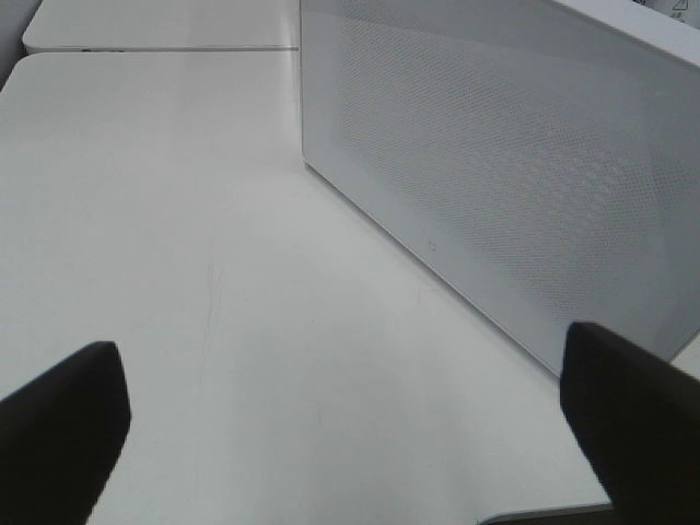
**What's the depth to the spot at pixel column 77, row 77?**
About 66.0 cm.

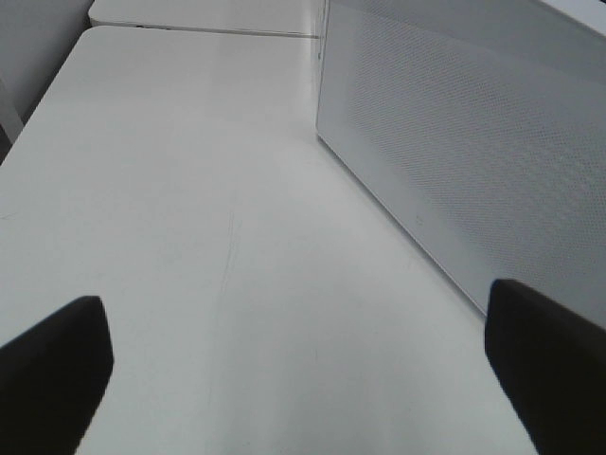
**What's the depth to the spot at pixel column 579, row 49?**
About 24.7 cm.

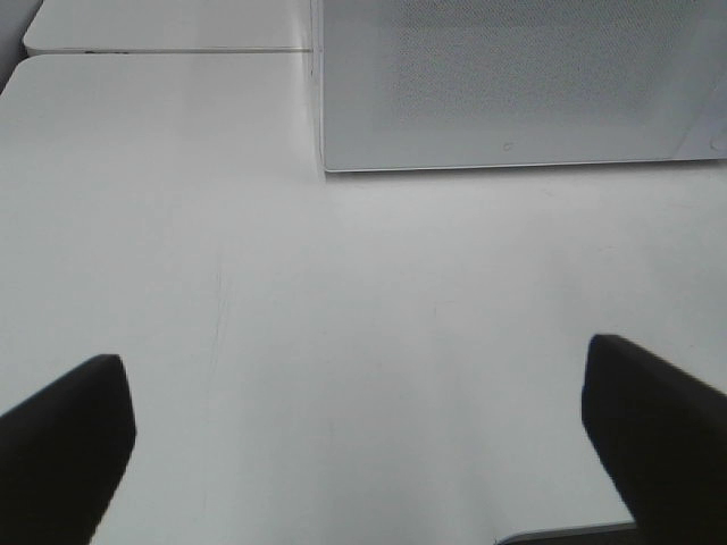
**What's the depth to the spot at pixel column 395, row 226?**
About 51.2 cm.

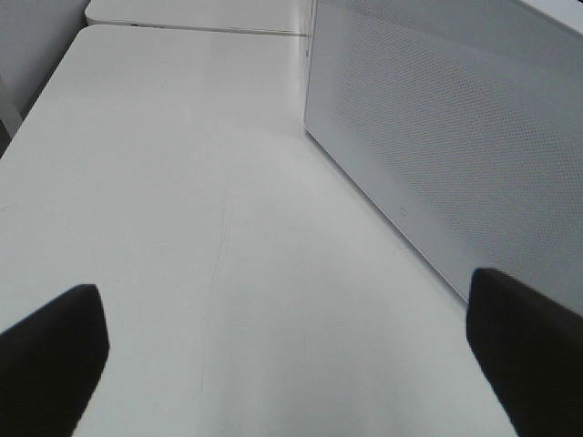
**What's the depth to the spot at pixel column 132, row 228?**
About 44.0 cm.

